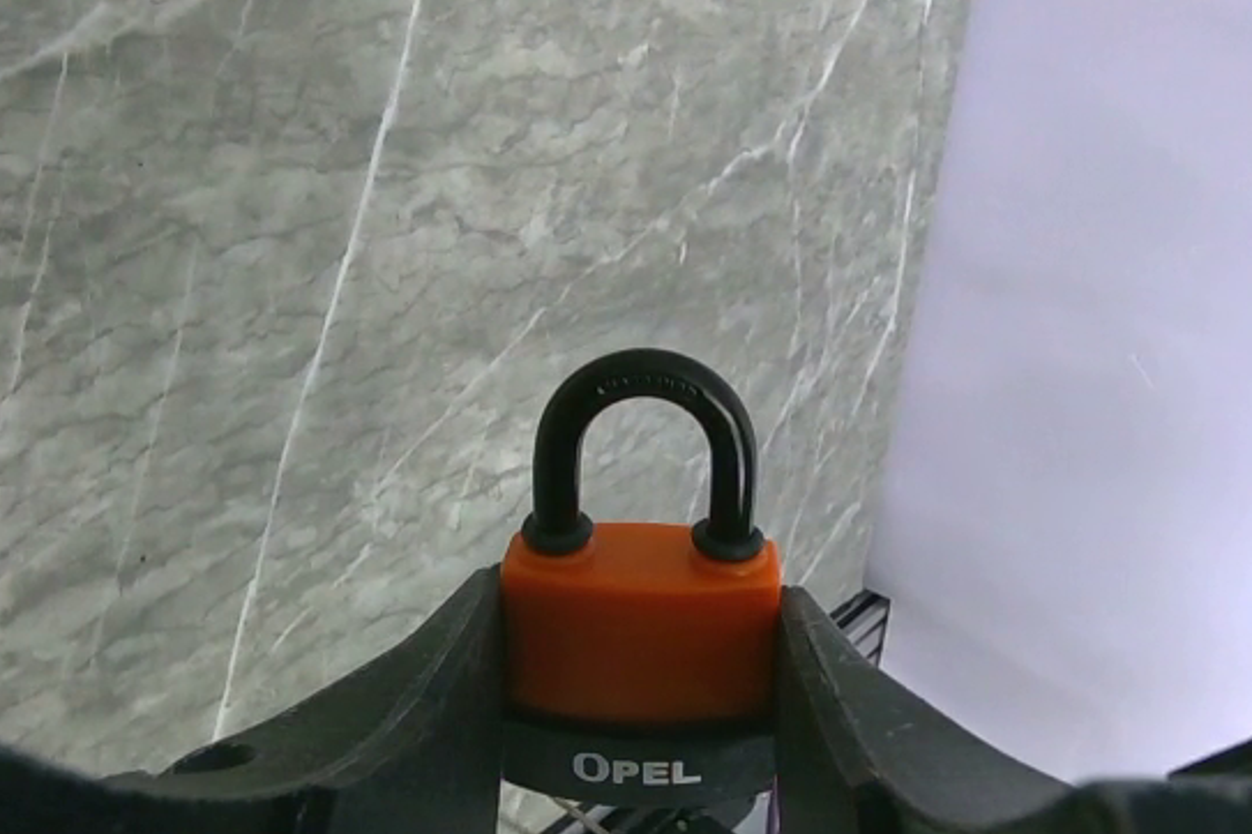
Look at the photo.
the small orange-red padlock at <639, 625> distance from viewpoint (inches) = 5
object length the small orange-red padlock at <639, 625> (inches) = 3
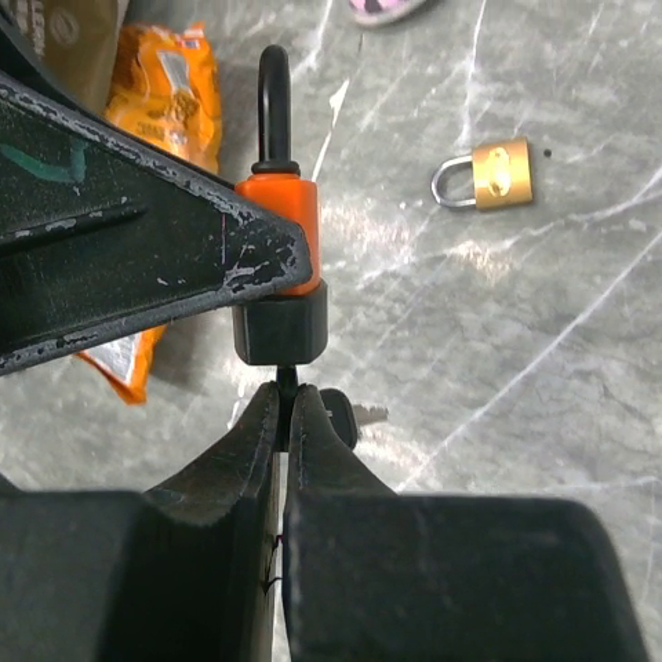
the brass padlock at <499, 164> distance from viewpoint (inches) = 12
object length the brass padlock at <499, 164> (inches) = 2
